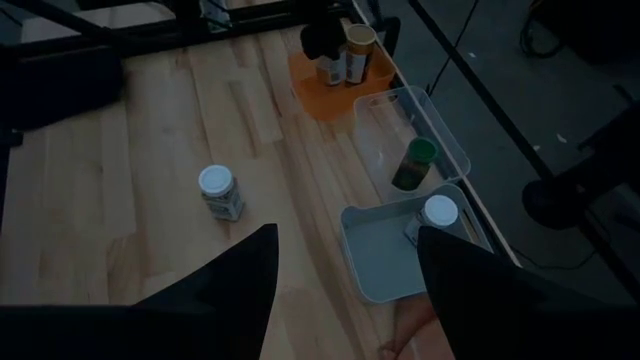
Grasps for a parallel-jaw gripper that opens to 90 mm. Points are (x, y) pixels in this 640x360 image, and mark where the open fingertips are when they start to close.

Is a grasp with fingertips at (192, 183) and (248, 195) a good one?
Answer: Yes

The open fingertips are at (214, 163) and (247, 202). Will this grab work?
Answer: Yes

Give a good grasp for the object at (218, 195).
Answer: [[195, 200], [242, 180]]

